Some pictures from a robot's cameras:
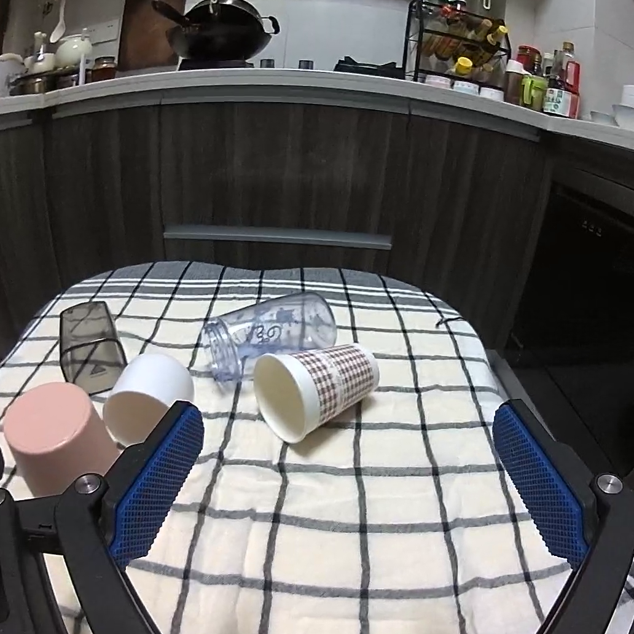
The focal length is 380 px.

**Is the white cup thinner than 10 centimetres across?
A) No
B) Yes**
B) Yes

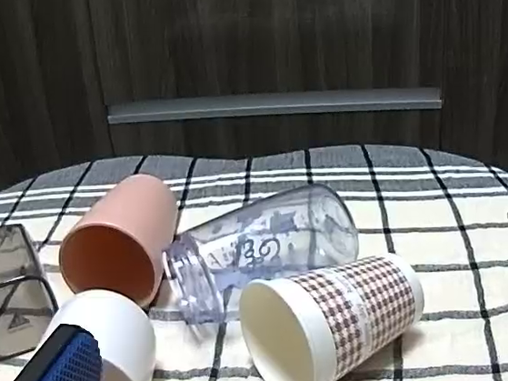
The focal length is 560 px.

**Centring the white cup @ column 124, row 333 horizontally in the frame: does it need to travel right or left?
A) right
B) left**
A) right

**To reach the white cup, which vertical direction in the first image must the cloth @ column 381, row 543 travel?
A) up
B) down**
A) up

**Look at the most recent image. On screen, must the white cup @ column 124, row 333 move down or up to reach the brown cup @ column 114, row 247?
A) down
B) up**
B) up

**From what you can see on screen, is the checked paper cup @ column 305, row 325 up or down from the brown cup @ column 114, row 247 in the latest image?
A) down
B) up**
A) down

